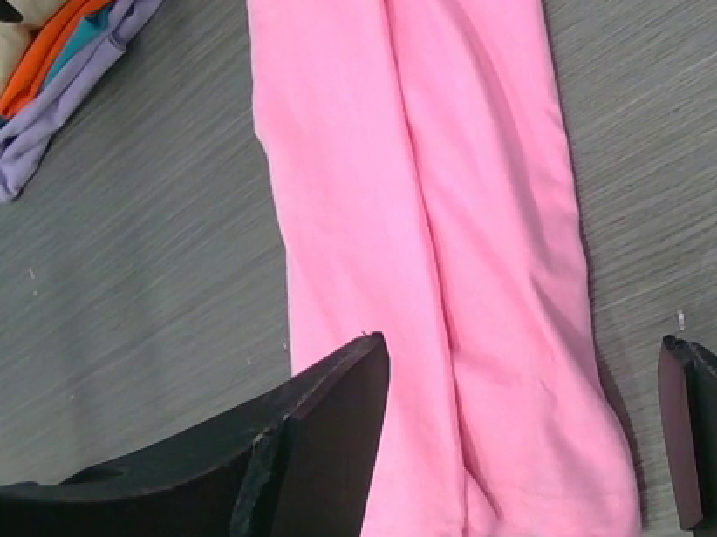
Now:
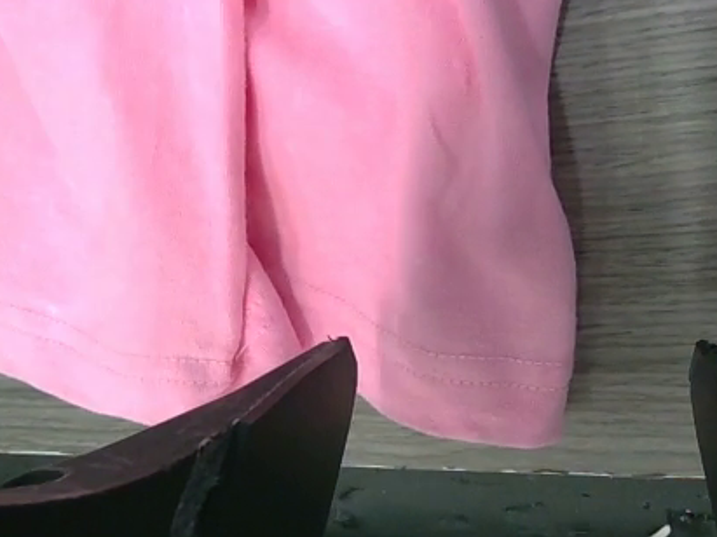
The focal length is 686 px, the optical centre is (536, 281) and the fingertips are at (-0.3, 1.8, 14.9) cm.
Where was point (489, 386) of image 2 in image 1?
[594, 512]
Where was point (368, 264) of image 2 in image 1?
[523, 461]
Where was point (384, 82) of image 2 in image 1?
[516, 367]
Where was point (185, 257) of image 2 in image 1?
[434, 475]
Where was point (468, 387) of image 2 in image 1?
[583, 514]
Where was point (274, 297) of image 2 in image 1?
[479, 490]
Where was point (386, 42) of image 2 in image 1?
[513, 348]
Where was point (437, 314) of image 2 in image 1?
[559, 478]
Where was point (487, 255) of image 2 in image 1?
[578, 440]
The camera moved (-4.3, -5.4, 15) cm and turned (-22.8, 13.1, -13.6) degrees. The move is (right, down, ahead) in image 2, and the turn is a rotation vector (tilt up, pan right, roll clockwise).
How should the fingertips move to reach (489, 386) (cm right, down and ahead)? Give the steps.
Same point in image 1: (594, 512)
Lens distortion: small
Without the rotation = (594, 512) rotated by (22.8, -13.1, 13.6) degrees = (415, 221)
Parallax in y = 221 - 386 = -165 px
Pixels from centre = 221 - 281 = -60 px
Depth = (focal length * move down - pixels from centre * move ahead) / parallax = (686 * (-5.4) - (-60) * 15) / (-165) = (-3704.4 - (-900)) / (-165) = -2804.4 / (-165) = 17.0 cm
Right of the camera = (x - centre x) * depth / focal length = (489 - 536) * 17.0 / 686 = -1.2 cm
Down from the camera = (y - centre y) * depth / focal length = (386 - 281) * 17.0 / 686 = 2.6 cm
Offset = (right, down, depth) - fingertips = (-1.2, 2.6, 17.0) - (-0.3, 1.8, 14.9) = (-0.9, 0.8, 2.1) cm
Between the fingers? no
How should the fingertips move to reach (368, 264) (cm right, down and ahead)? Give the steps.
Same point in image 1: (523, 461)
Lens distortion: small
Without the rotation = (523, 461) rotated by (22.8, -13.1, 13.6) degrees = (354, 159)
Parallax in y = 159 - 264 = -105 px
Pixels from centre = 159 - 281 = -122 px
Depth = (focal length * move down - pixels from centre * move ahead) / parallax = (686 * (-5.4) - (-122) * 15) / (-105) = (-3704.4 - (-1830)) / (-105) = -1874.4 / (-105) = 17.9 cm
Right of the camera = (x - centre x) * depth / focal length = (368 - 536) * 17.9 / 686 = -4.4 cm
Down from the camera = (y - centre y) * depth / focal length = (264 - 281) * 17.9 / 686 = -0.4 cm
Offset = (right, down, depth) - fingertips = (-4.4, -0.4, 17.9) - (-0.3, 1.8, 14.9) = (-4.1, -2.2, 3.0) cm
Between the fingers? no
